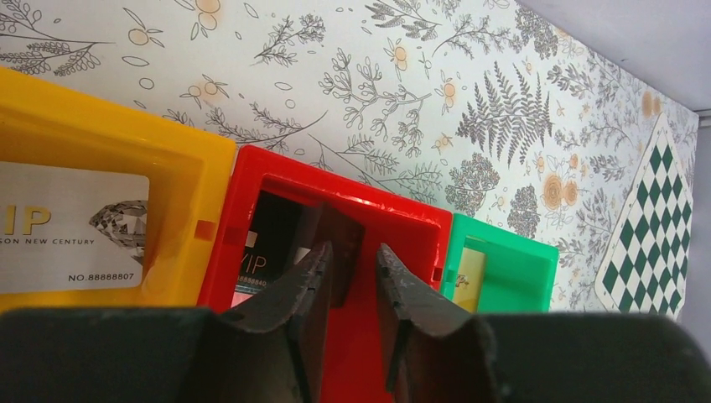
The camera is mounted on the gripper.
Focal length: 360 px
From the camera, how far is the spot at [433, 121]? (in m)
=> 0.29 meters
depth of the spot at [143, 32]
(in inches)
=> 7 inches
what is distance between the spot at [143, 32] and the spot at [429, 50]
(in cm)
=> 20 centimeters
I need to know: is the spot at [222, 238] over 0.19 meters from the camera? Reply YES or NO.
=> NO
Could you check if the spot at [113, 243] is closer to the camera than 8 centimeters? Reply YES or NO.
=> NO
